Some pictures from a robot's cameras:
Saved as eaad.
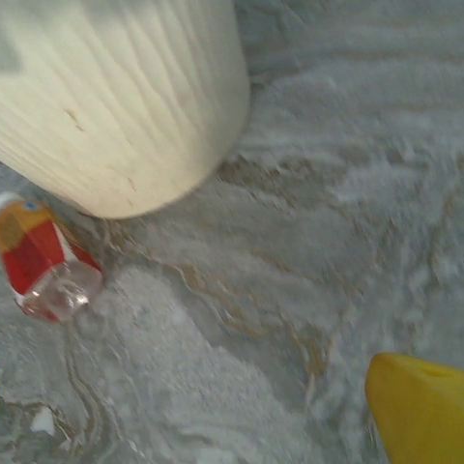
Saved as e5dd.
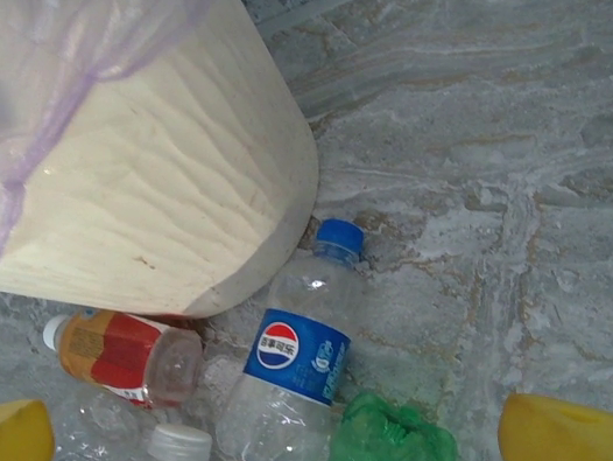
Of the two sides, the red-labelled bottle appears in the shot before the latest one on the left.
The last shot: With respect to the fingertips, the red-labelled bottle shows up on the left side of the frame.
